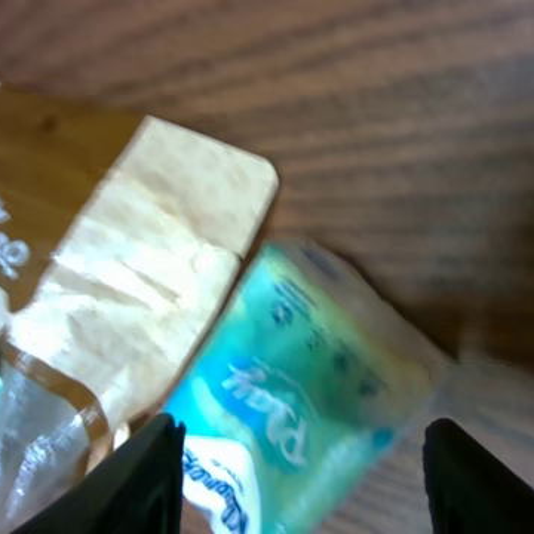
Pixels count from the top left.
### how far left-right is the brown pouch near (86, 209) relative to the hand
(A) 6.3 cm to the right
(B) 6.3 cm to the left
(B) 6.3 cm to the left

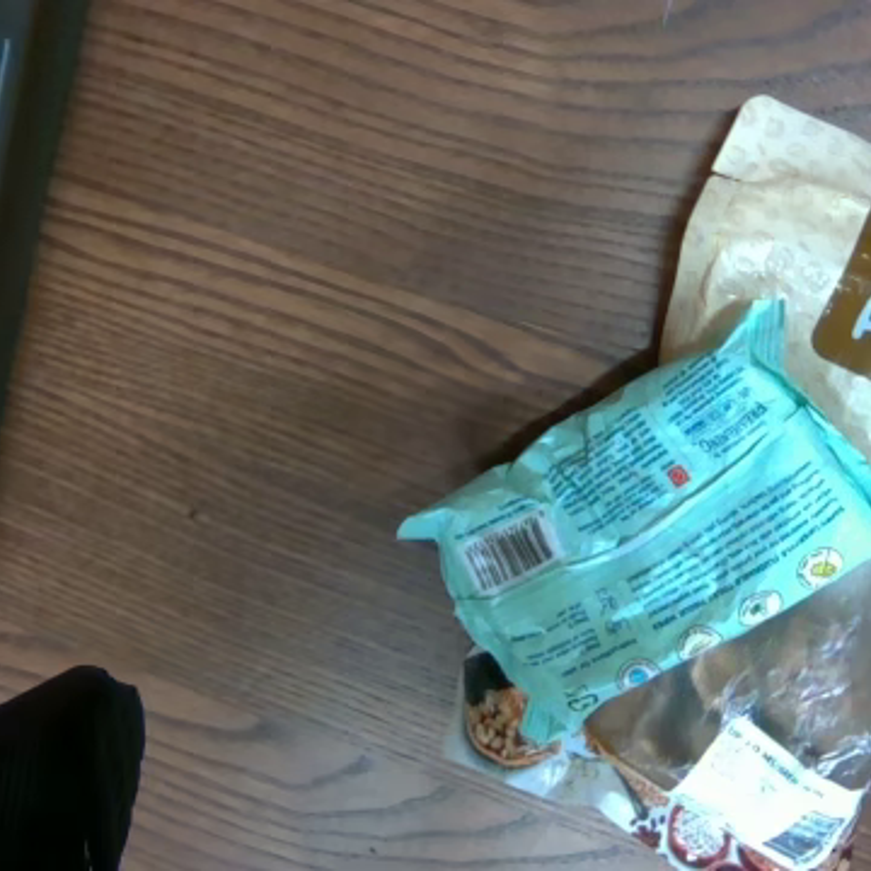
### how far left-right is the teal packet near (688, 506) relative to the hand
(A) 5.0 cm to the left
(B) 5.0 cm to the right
(B) 5.0 cm to the right

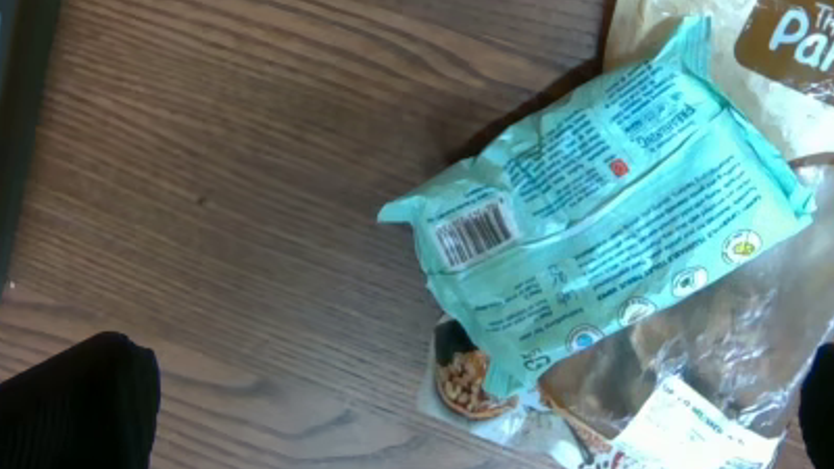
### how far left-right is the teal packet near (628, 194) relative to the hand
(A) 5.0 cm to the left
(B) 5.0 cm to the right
(B) 5.0 cm to the right

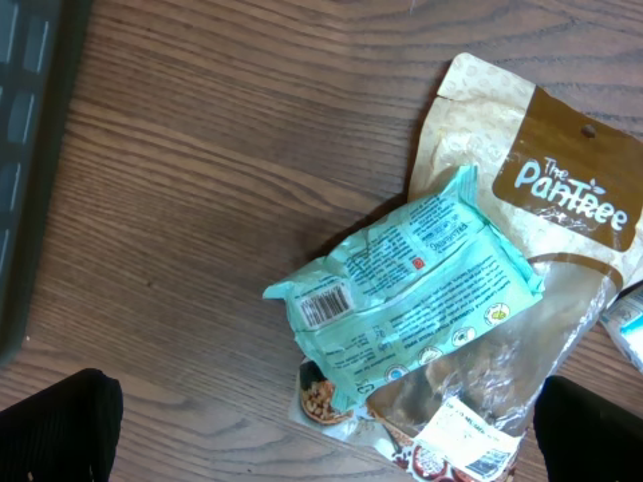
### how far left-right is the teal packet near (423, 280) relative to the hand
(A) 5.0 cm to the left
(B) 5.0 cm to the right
(B) 5.0 cm to the right

